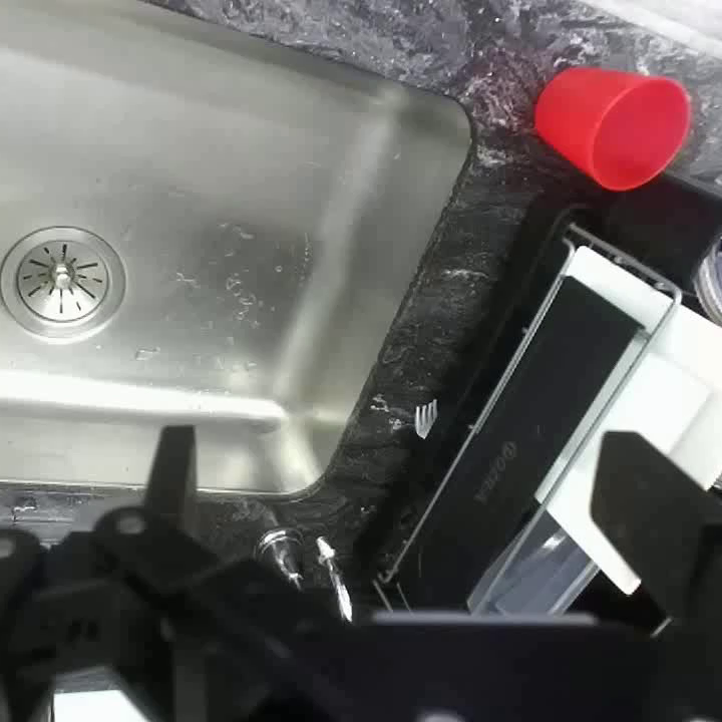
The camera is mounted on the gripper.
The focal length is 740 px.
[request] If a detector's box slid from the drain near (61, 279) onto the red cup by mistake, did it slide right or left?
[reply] Right
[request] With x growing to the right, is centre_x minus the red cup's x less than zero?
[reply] Yes
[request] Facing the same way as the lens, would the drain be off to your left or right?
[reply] Left
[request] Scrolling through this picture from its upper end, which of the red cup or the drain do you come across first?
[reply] The red cup
